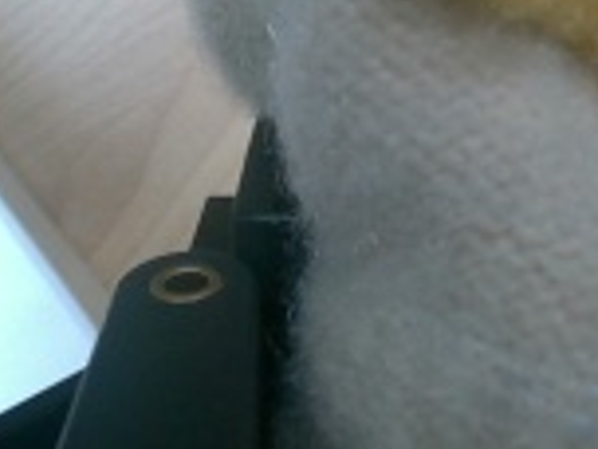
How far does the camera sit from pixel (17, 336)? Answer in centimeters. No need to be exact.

Somewhere near 29 cm.

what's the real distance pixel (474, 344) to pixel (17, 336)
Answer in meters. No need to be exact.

Estimated: 0.25 m.

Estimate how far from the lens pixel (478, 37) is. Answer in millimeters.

About 64 mm from the camera.

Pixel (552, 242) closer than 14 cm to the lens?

yes

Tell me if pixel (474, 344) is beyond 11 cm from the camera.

no

